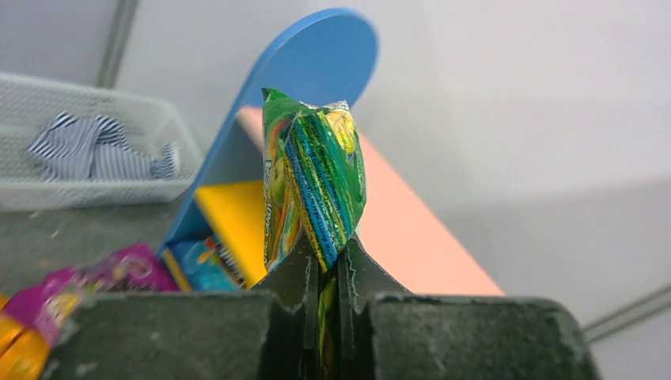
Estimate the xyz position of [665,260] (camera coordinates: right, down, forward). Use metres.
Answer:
(0.598, 0.125, 0.612)

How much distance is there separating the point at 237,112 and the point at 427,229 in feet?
0.861

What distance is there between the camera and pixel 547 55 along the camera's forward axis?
0.558 metres

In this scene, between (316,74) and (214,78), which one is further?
(214,78)

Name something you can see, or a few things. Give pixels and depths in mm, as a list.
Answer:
- green candy bag (316, 175): 103 mm

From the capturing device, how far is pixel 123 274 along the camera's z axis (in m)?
0.455

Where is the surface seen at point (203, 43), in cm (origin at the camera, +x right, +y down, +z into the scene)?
(-28.1, -32.0, 73.6)

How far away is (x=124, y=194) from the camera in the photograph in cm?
61.6

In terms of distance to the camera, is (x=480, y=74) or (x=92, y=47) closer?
(x=480, y=74)

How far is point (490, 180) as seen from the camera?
658 mm

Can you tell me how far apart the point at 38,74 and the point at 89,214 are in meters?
0.340

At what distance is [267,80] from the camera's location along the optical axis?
357 millimetres

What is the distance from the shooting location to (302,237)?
11.6cm

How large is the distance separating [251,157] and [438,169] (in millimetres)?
394

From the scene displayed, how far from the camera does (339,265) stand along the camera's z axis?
0.095 metres

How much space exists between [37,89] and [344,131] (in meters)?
0.771

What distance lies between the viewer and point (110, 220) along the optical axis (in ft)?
2.065

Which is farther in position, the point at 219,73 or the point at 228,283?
the point at 219,73
